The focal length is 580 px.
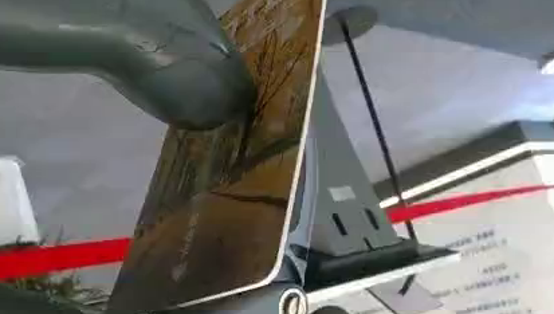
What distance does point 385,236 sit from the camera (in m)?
1.167

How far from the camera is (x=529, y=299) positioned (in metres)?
4.975

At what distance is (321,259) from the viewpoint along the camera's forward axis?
104.3cm

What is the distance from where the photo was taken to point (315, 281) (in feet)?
3.208

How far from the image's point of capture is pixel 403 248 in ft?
3.848
